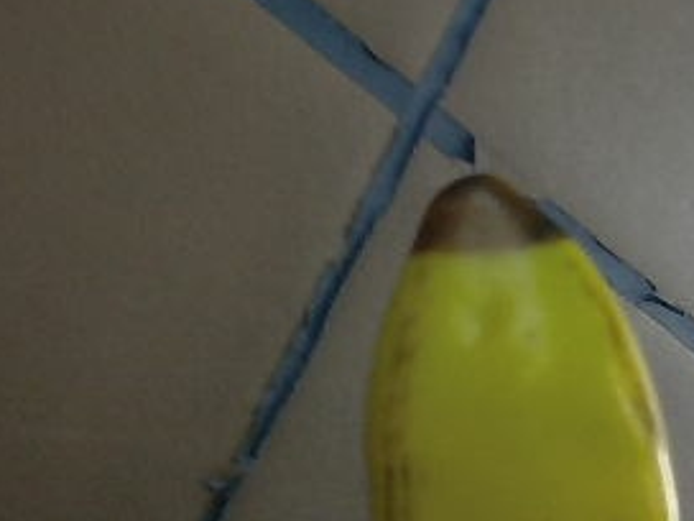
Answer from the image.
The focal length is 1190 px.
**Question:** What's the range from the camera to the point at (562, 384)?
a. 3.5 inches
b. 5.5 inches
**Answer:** b.

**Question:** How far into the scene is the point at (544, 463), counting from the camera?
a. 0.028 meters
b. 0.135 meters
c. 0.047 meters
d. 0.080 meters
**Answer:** b.

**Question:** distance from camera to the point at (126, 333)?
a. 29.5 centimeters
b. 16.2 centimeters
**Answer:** a.

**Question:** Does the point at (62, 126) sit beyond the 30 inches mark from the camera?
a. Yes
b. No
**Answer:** b.

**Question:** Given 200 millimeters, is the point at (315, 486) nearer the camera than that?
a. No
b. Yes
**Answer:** a.

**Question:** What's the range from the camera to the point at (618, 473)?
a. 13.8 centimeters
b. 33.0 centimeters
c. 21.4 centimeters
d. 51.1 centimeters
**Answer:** a.

